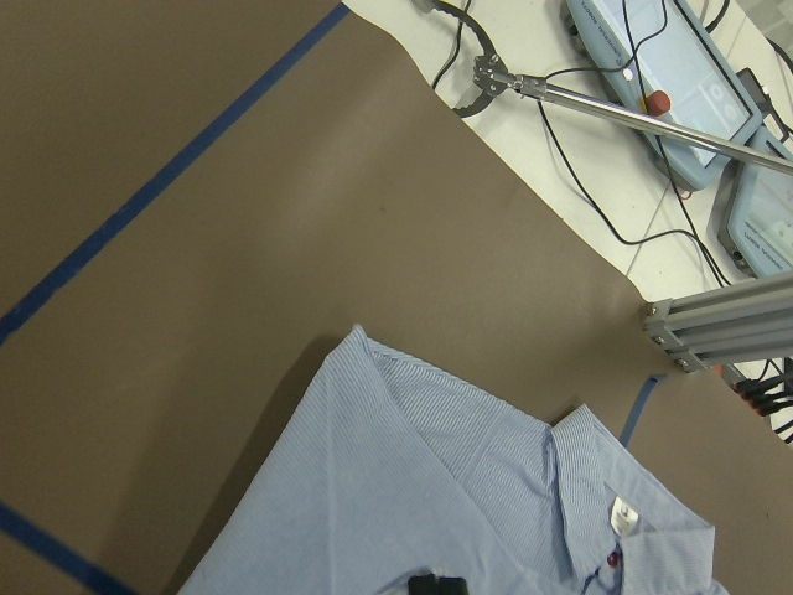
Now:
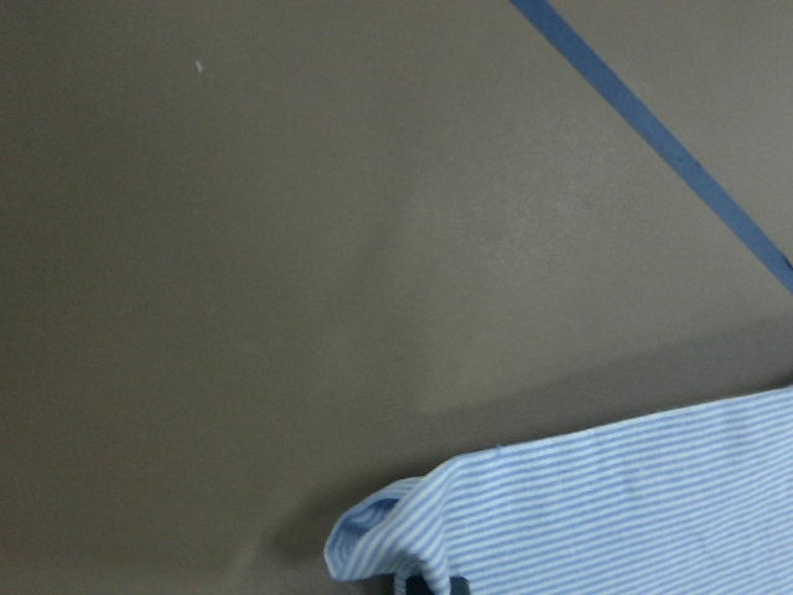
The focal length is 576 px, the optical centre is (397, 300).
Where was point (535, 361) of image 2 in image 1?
out of view
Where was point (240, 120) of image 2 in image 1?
out of view
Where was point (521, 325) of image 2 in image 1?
out of view
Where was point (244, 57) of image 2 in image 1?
out of view
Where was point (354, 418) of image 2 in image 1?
out of view
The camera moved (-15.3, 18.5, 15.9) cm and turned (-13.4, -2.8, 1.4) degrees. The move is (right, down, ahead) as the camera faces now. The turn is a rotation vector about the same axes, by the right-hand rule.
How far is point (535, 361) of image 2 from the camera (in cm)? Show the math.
Match in image 1: out of view, so can't triangulate
Depth by eye ≈ 18.1 cm
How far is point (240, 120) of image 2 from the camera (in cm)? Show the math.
Match in image 1: out of view, so can't triangulate
Depth by eye ≈ 14.8 cm
